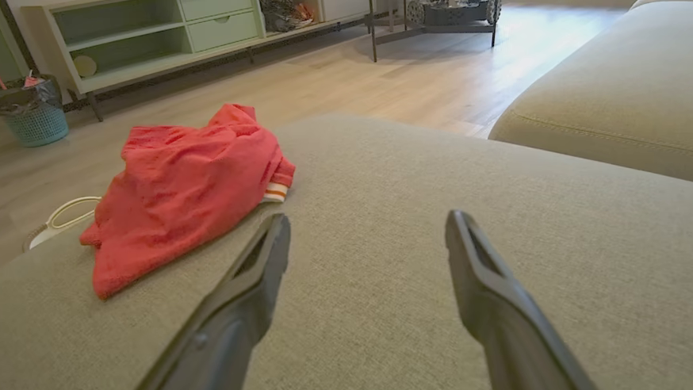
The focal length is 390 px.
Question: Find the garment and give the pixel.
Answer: 186,190

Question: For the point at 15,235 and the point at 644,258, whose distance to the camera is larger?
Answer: The point at 15,235

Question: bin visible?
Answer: Yes

